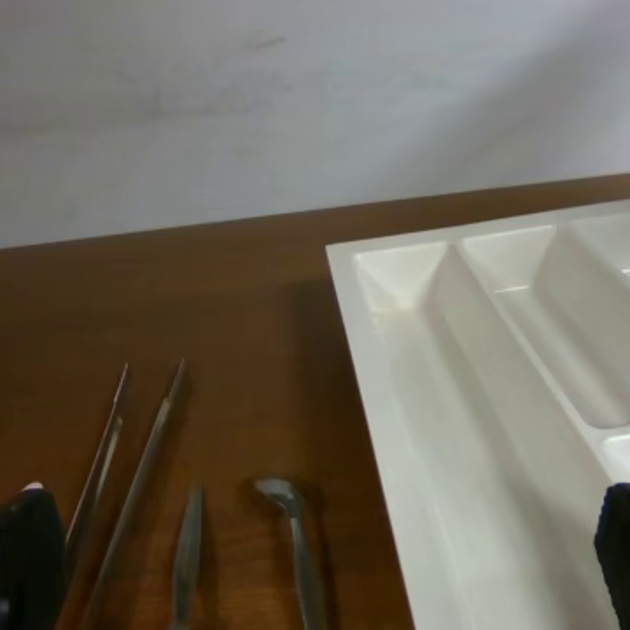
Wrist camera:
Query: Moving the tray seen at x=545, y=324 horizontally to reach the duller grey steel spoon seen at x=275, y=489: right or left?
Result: Left
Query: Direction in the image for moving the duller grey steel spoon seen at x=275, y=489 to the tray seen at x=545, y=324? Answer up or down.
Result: Up
